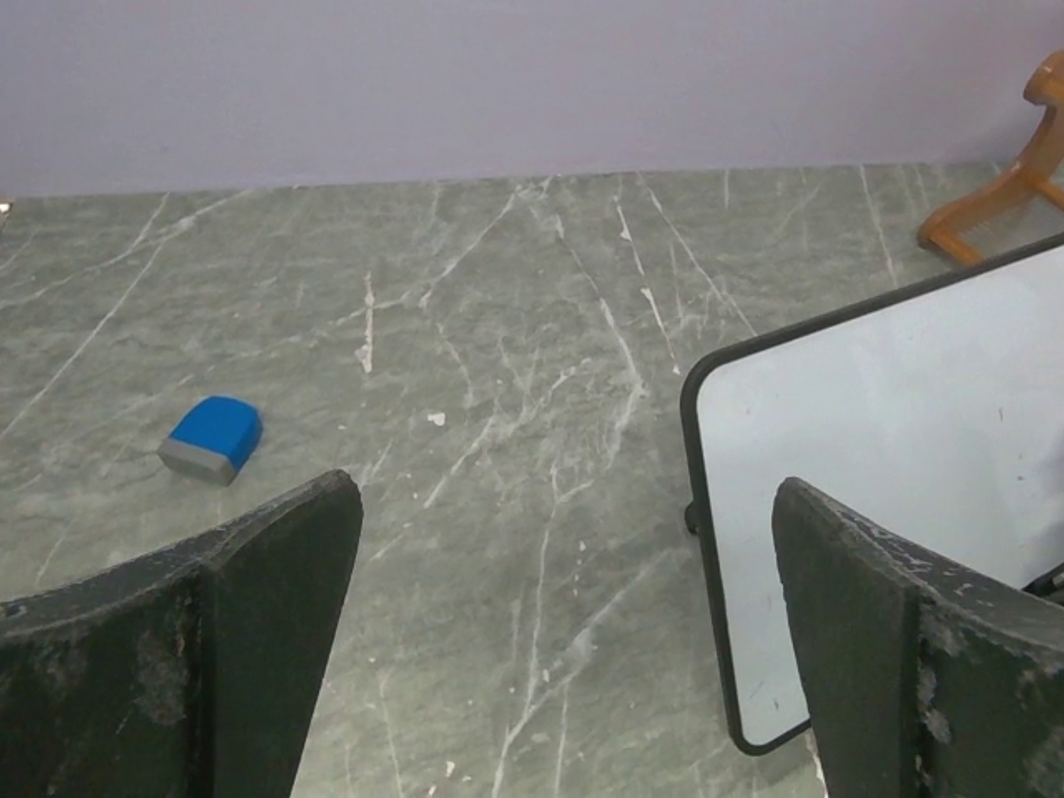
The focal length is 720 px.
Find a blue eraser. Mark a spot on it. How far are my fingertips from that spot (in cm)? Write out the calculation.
Where the fingertips would meet: at (563, 488), depth ~ 14.9 cm
Blue eraser: at (205, 449), depth ~ 43.8 cm
Ahead = object depth - fingertip depth = 43.8 - 14.9 = 28.9 cm
Right of the fingertips ~ -23.2 cm
Down from the fingertips ~ 1.1 cm
Total distance = sqrt(ahead**2 + right**2 + down**2) = sqrt(28.9**2 + (-23.2)**2 + 1.1**2) = 37.1 cm
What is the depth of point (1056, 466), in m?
0.402
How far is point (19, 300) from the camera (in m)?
0.522
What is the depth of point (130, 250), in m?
0.563
